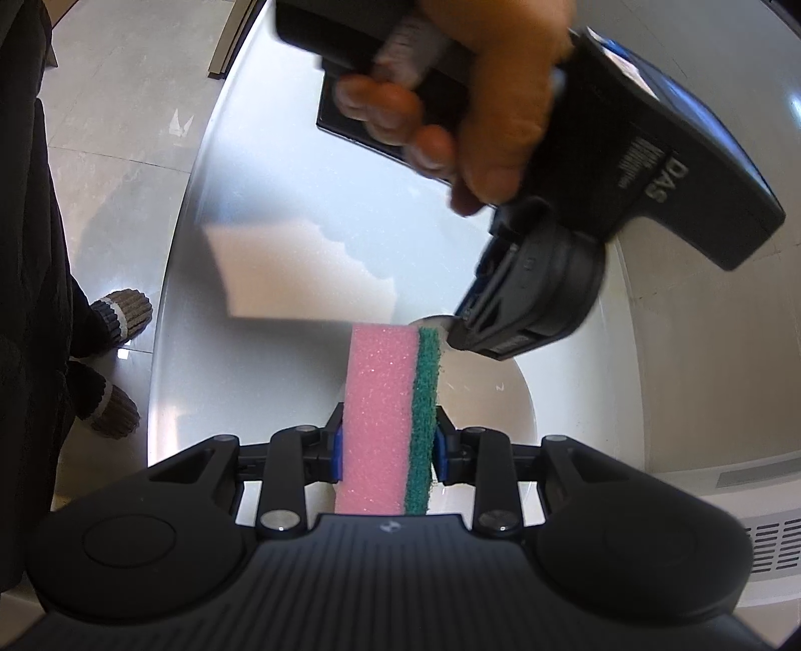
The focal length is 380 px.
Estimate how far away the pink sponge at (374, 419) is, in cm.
11.4
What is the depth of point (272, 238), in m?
0.263
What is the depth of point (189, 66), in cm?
113.9
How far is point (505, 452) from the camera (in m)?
0.087
